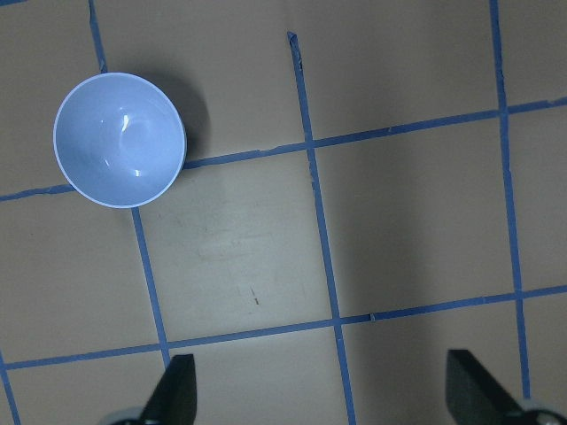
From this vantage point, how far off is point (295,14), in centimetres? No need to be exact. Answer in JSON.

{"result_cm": 50}

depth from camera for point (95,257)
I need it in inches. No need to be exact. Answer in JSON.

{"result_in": 22}

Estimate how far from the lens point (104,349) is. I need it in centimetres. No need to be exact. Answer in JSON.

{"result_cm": 57}

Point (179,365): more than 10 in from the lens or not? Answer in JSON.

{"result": false}

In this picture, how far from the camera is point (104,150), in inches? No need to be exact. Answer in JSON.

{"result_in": 20}

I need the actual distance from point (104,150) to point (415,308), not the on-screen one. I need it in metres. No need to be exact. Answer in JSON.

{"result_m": 0.45}

